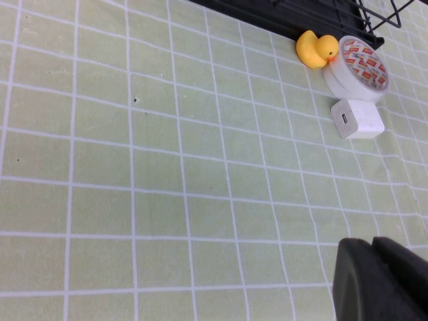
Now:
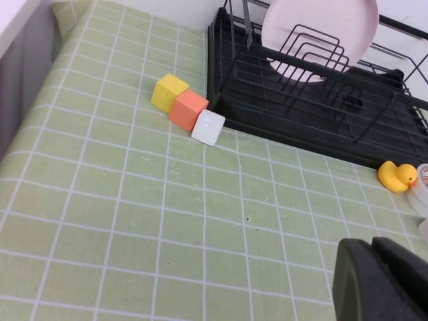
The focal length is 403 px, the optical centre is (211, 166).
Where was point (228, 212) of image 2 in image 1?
[108, 91]
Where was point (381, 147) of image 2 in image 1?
[303, 13]
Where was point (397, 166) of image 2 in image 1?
[318, 37]
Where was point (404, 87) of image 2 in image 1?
out of view
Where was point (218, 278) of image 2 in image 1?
[90, 177]
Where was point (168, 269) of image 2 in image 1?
[17, 169]
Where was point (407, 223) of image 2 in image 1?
[320, 104]
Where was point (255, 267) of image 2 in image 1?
[141, 160]
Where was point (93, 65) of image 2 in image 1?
out of view
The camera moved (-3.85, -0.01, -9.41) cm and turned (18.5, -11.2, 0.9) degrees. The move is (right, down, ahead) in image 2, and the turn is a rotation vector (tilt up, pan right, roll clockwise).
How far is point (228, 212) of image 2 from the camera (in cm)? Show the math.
Same point in image 1: (108, 91)
Lens distortion: small
Without the rotation = (108, 91) rotated by (-18.5, 11.2, -0.9) degrees = (190, 224)
Disparity in x = 190 - 228 = -38 px
Pixels from centre = 190 - 211 = -21 px
Depth = (focal length × move right - pixels from centre × move ahead) / disparity = (403 × (-3.85) - (-21) × (-9.41)) / (-38) = (-1551.55 - 197.61) / (-38) = -1749.16 / (-38) = 46.0 cm
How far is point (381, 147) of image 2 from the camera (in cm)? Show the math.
Same point in image 1: (303, 13)
Lens distortion: small
Without the rotation = (303, 13) rotated by (-18.5, 11.2, -0.9) degrees = (380, 143)
Disparity in y = 143 - 147 = -4 px, too small to triangulate
Depth by eye ≈ 64.0 cm
